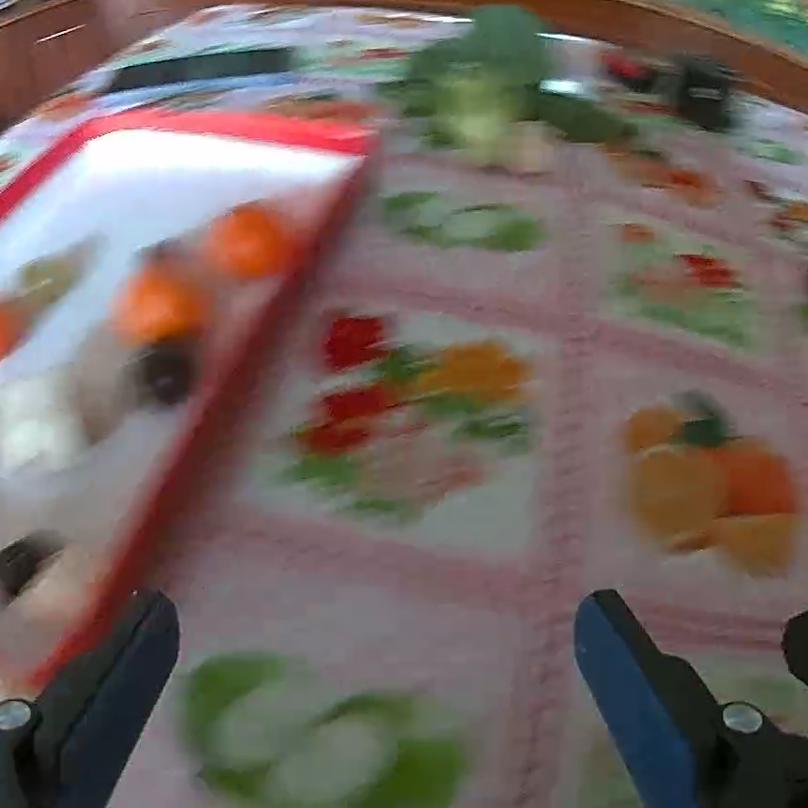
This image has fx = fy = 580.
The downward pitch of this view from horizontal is 53 degrees.
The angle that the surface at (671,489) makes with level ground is 1 degree.
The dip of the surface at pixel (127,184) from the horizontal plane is 1 degree.
